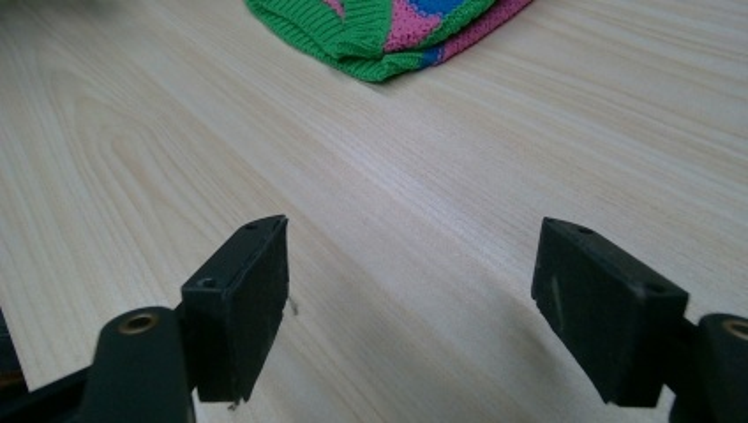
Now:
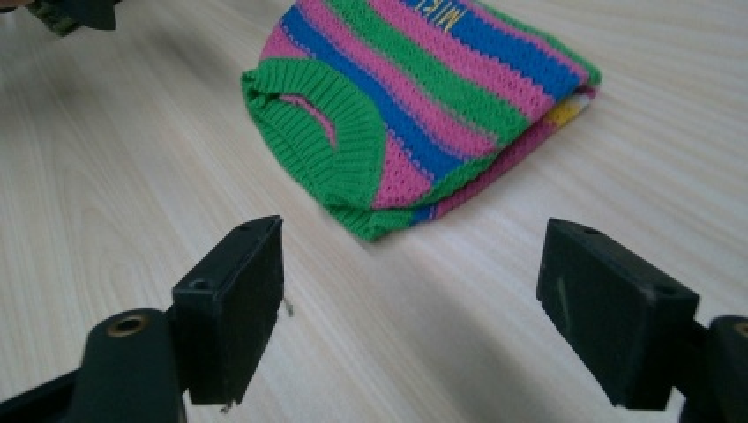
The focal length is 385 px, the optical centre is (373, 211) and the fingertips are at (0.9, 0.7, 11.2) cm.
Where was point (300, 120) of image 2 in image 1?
[304, 3]
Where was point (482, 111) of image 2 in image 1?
out of view
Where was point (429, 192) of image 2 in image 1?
[439, 26]
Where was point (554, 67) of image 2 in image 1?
out of view
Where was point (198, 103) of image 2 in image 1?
[194, 8]
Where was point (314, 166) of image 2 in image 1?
[323, 34]
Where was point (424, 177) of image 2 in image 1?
[432, 17]
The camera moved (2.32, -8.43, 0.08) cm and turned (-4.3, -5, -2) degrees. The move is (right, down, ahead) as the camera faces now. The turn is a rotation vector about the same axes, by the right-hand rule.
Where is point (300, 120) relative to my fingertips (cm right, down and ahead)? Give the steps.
Match in image 1: (304, 3)
Lens distortion: small
Without the rotation = (304, 3) rotated by (4.3, 5, 2) degrees = (344, -35)
Disparity in y = -35 - 120 = -155 px
Pixels from centre = -35 - 211 = -246 px
Depth = (focal length * move down - pixels from centre * move ahead) / disparity = (385 * (-8.43) - (-246) * 0.08) / (-155) = (-3245.55 - (-19.68)) / (-155) = -3225.87 / (-155) = 20.8 cm
Right of the camera = (x - centre x) * depth / focal length = (300 - 373) * 20.8 / 385 = -3.9 cm
Down from the camera = (y - centre y) * depth / focal length = (120 - 211) * 20.8 / 385 = -4.9 cm
Offset = (right, down, depth) - fingertips = (-3.9, -4.9, 20.8) - (0.9, 0.7, 11.2) = (-4.8, -5.6, 9.6) cm
Would the fingertips close on that exact spot? no
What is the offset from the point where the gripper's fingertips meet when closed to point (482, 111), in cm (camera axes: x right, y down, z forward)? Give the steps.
Match in image 1: out of view, so can't triangulate
Depth ~ 16.2 cm
Right of the camera = (x - centre x) * depth / focal length = (482 - 373) * 16.2 / 385 = 4.6 cm
Down from the camera = (y - centre y) * depth / focal length = (111 - 211) * 16.2 / 385 = -4.2 cm
Offset = (right, down, depth) - fingertips = (4.6, -4.2, 16.2) - (0.9, 0.7, 11.2) = (3.7, -4.9, 5.0) cm
Would the fingertips close on that exact spot? no
